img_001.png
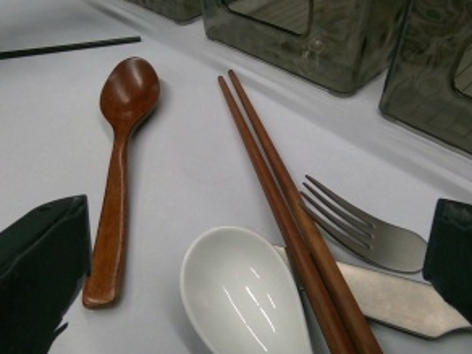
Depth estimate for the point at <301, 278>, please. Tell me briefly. The depth of the point at <301, 278> is 0.138 m.
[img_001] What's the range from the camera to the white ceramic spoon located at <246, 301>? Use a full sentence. The white ceramic spoon located at <246, 301> has a depth from the camera of 0.130 m.
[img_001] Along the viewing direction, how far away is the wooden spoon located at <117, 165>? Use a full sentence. The wooden spoon located at <117, 165> is at a depth of 0.193 m.
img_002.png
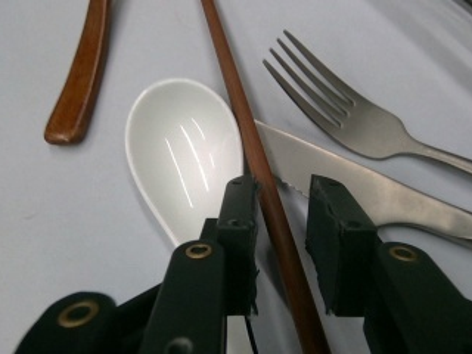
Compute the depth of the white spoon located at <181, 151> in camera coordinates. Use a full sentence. Relative to the camera, the white spoon located at <181, 151> sits at a depth of 0.117 m.
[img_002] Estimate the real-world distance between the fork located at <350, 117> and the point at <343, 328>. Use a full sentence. The fork located at <350, 117> and the point at <343, 328> sit about 0.078 m from each other.
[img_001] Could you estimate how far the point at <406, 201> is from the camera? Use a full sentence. The camera is separated from the point at <406, 201> by 0.173 m.
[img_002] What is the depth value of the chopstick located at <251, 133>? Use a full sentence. In camera coordinates, the chopstick located at <251, 133> has a depth of 0.111 m.
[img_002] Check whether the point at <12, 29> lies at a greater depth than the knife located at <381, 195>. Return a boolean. True
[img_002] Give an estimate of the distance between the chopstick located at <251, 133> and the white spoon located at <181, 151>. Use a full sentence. As the crow flies, the chopstick located at <251, 133> to the white spoon located at <181, 151> is 0.026 m.
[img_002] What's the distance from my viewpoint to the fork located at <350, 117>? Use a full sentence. Looking through the camera, the fork located at <350, 117> is about 0.127 m away.
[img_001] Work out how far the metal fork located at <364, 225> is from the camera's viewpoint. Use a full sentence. The metal fork located at <364, 225> appears at a camera distance of 0.163 m.
